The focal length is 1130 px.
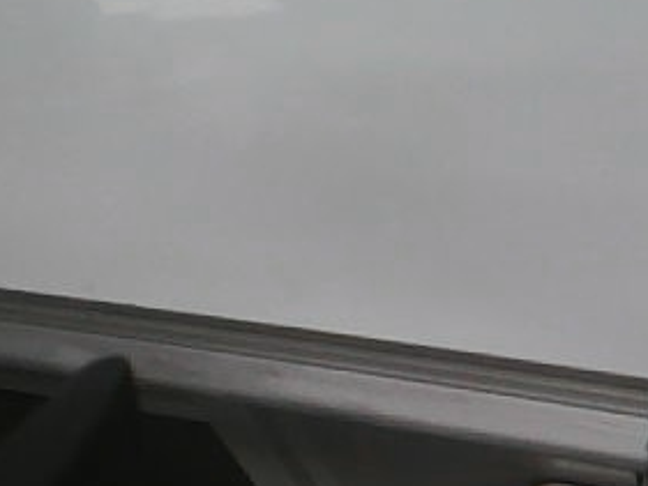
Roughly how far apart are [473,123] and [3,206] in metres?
0.130

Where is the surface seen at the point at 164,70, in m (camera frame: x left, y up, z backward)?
(0.038, 0.041, -0.268)

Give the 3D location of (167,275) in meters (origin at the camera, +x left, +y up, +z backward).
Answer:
(0.038, -0.008, -0.284)

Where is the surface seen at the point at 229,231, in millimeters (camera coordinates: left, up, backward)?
(22, 3, -273)

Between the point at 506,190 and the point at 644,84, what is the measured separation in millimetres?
38

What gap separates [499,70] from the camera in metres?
0.233

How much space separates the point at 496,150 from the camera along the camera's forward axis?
0.238m

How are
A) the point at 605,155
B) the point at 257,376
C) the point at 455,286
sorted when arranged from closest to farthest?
the point at 605,155, the point at 455,286, the point at 257,376

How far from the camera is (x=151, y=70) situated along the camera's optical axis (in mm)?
269

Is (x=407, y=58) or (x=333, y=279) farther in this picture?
(x=333, y=279)

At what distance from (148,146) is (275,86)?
0.038 metres

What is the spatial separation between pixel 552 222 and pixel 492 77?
0.033 m

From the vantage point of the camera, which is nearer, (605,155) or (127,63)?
(605,155)

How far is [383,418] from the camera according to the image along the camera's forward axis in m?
0.263

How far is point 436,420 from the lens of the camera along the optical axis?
25.7 centimetres

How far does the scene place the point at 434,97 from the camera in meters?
0.241

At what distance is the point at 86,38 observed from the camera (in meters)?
0.274

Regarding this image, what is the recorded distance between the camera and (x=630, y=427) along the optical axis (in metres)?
0.239

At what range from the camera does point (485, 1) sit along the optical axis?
0.230m

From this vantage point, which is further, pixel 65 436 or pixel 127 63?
pixel 127 63

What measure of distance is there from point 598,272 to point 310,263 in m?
0.068

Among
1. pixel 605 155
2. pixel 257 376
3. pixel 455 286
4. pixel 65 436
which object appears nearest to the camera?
pixel 65 436
